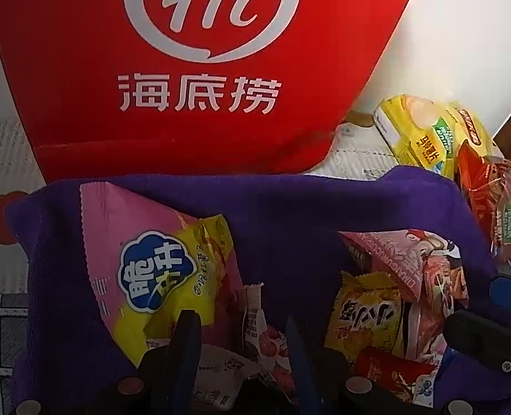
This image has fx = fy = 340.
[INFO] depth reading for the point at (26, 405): 5.8cm
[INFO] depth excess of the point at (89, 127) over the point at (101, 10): 6.2cm
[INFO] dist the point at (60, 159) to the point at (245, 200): 13.1cm
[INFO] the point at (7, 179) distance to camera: 22.9cm
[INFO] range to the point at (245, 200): 23.1cm
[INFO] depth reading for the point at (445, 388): 20.4cm
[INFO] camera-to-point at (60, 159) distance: 20.6cm
